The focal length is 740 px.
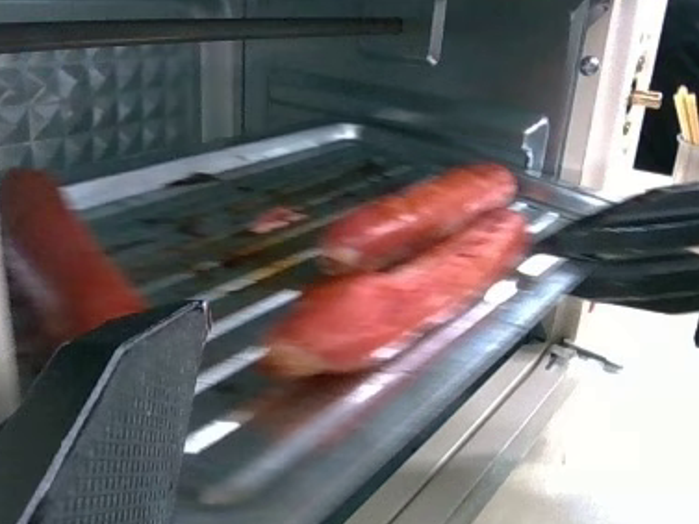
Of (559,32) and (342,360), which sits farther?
(559,32)

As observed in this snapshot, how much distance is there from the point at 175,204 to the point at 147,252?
0.134 feet

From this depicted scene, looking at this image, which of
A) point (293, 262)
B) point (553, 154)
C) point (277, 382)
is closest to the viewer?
point (277, 382)

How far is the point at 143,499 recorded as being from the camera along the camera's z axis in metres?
0.08

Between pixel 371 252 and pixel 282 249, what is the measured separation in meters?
0.03

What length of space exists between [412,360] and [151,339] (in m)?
0.10

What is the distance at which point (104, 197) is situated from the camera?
0.880 ft

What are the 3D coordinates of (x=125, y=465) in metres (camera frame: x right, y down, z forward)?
(-0.022, 0.021, 0.074)

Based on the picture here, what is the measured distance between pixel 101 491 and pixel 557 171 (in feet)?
0.93

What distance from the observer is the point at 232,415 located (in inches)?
6.02

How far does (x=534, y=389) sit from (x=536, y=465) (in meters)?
0.03

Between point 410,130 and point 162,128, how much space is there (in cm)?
13.8

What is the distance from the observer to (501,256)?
21.8cm

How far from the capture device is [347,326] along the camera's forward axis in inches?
6.63

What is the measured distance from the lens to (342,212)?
0.26m

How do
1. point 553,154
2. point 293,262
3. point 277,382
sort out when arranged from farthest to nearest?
point 553,154, point 293,262, point 277,382

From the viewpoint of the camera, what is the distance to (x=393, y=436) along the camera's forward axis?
0.15 metres

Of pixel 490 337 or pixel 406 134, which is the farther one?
pixel 406 134

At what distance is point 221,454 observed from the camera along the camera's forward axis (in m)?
0.14

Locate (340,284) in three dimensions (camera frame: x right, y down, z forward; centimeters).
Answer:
(-0.2, 0.5, 17.8)

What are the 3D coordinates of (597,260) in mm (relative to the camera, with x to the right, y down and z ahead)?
(77, -1, 223)

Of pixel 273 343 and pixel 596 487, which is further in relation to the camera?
pixel 596 487

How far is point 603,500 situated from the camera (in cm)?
28.9
